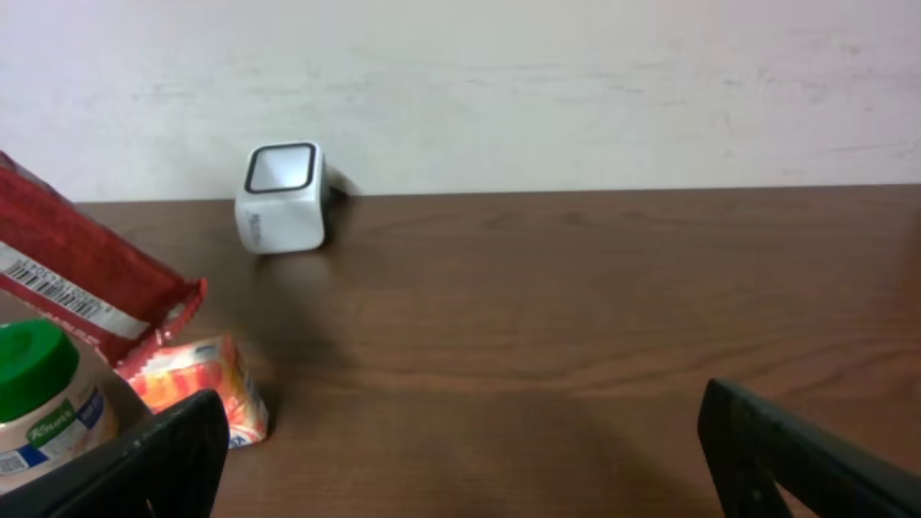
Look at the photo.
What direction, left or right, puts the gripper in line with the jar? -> left
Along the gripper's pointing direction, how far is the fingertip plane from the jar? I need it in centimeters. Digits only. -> 12.5
